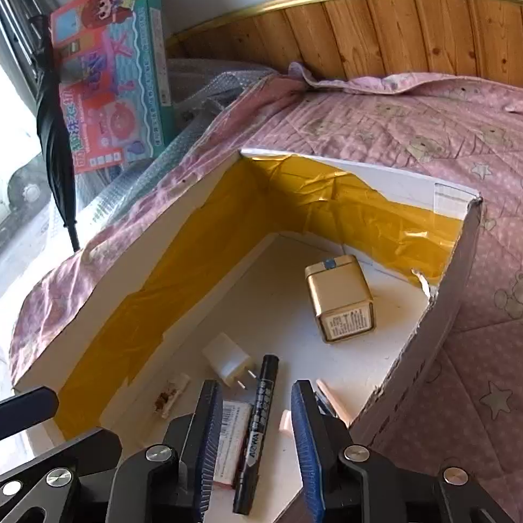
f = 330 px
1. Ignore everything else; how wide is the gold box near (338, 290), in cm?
Approximately 4.5 cm
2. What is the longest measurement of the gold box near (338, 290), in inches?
Approximately 2.6 in
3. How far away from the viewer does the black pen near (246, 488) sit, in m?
Approximately 0.221 m
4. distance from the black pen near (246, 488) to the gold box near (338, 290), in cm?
Approximately 16.7 cm
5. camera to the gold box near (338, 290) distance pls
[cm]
Approximately 25.1 cm
